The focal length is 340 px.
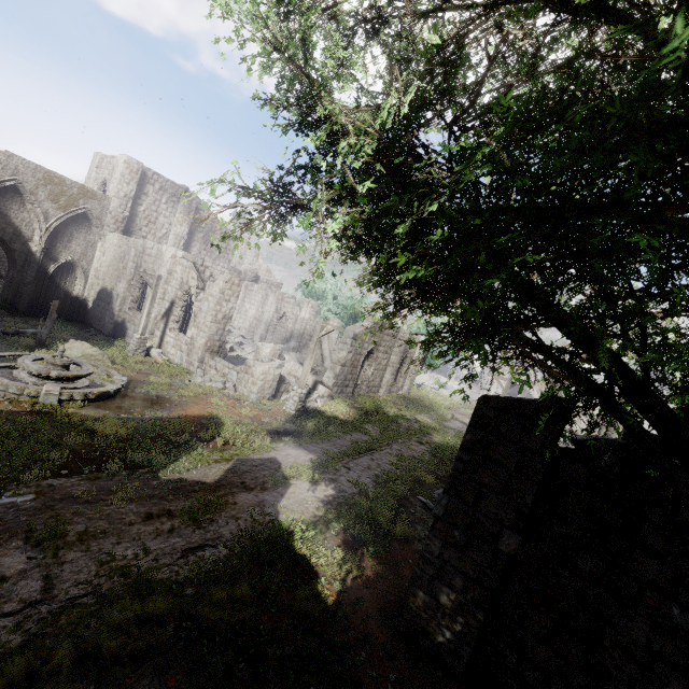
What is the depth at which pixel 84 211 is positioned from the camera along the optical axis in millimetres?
25219

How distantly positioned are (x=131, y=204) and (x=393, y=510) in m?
30.3

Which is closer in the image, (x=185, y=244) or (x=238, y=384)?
(x=238, y=384)

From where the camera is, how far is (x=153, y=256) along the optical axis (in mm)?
23109

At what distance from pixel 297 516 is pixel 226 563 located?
7.64 ft

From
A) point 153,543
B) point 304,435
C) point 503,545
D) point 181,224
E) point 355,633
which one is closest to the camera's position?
point 503,545

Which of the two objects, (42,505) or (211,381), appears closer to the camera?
(42,505)

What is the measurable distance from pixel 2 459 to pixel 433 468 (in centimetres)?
1399

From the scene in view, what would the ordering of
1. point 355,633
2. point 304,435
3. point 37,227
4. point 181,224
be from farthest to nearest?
point 181,224 > point 37,227 > point 304,435 > point 355,633

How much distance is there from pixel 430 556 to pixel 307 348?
28.0 meters

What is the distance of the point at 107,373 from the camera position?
1365cm

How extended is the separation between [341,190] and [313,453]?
11231 millimetres

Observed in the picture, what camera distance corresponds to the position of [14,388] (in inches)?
393

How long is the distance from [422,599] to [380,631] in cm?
96

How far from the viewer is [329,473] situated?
11562 mm

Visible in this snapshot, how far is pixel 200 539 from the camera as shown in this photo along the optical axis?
6.94m

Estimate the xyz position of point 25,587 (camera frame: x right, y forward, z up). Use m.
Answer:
(-4.65, 5.02, -3.53)

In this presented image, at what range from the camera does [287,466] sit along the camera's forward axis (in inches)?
429

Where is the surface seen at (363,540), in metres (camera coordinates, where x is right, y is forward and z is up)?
(0.47, 8.59, -4.90)

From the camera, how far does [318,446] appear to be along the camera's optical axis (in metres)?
13.4

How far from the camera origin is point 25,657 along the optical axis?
13.4 ft

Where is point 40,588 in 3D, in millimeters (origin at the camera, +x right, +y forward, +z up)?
(-4469, 5062, -3583)

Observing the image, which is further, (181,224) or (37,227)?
(181,224)
